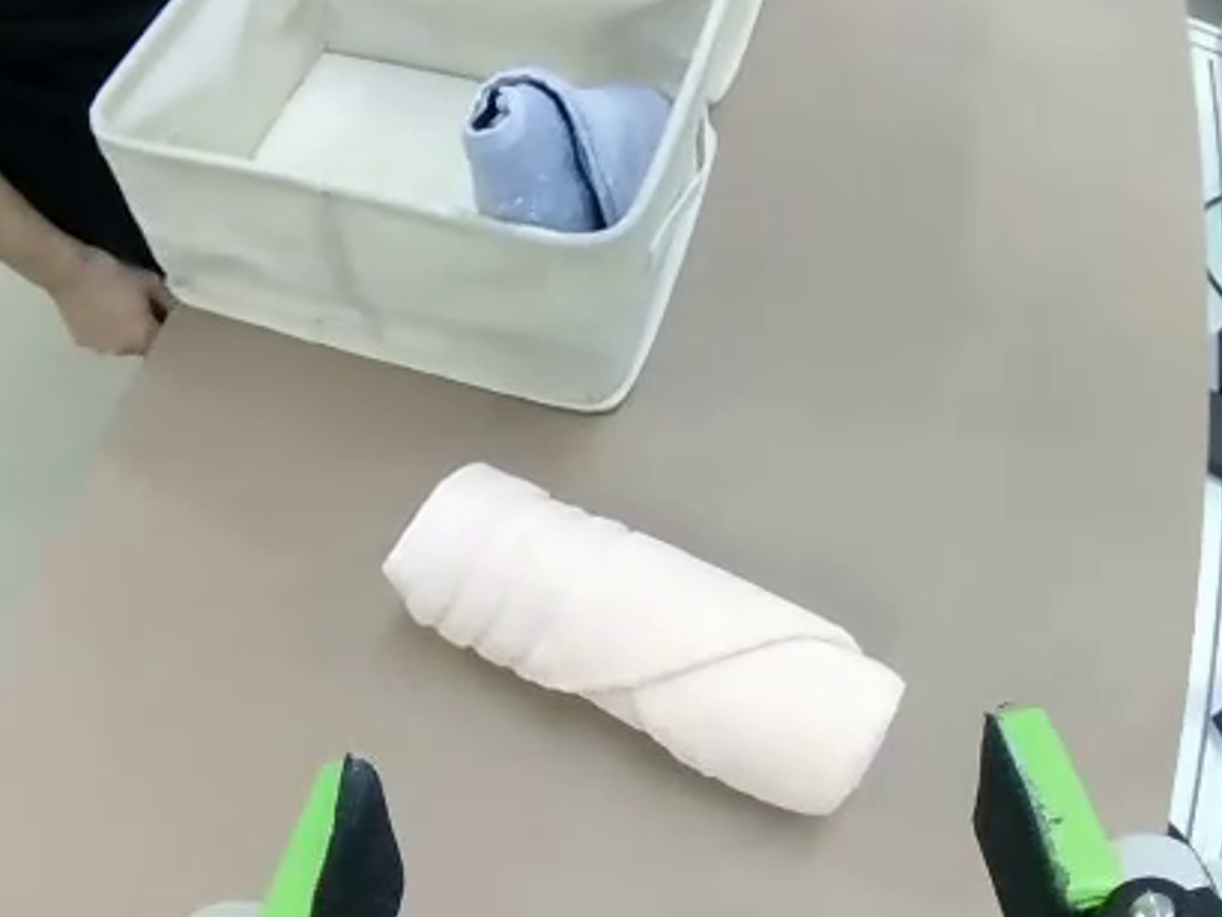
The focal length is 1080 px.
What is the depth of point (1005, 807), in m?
0.119
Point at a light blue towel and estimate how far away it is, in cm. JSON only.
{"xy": [557, 150], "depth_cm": 45.2}
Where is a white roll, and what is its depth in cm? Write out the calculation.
Pixel: (590, 607)
Edge pixels: (414, 521), (876, 752)
Size in the image = √((876 - 414)² + (752 - 521)²) = 517 px
Real size ≈ 21.5 cm
Distance from the camera = focal length × real size / size in the image = 1080 × 21.5 / 517 = 44.9 cm
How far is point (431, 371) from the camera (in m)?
0.566
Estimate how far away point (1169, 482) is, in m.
0.542
